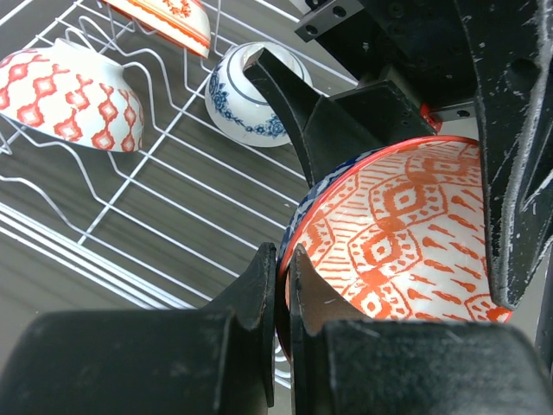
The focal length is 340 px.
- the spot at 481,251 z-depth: 161 millimeters
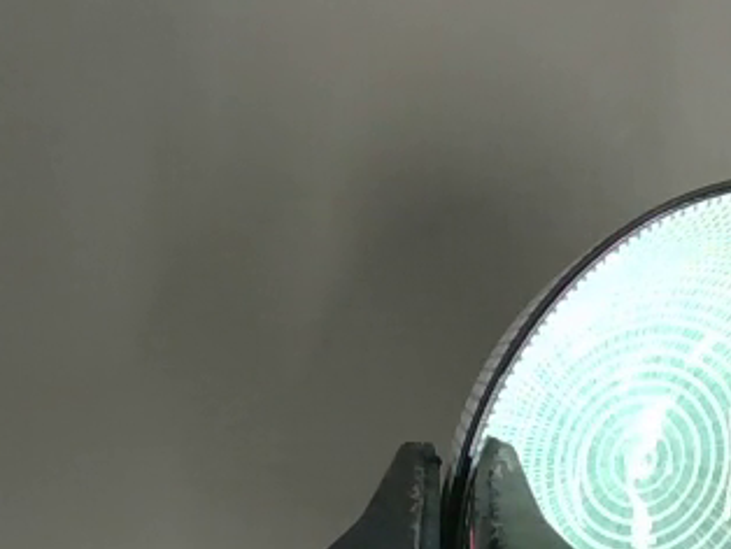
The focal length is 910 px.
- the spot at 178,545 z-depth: 198 millimeters
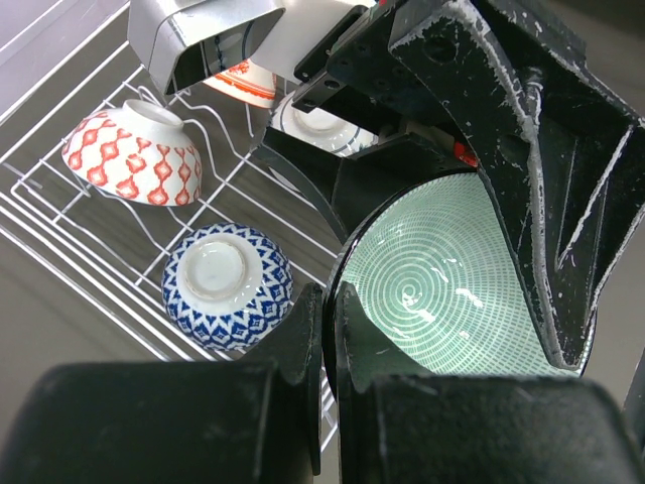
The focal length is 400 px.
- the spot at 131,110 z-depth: 317 millimeters
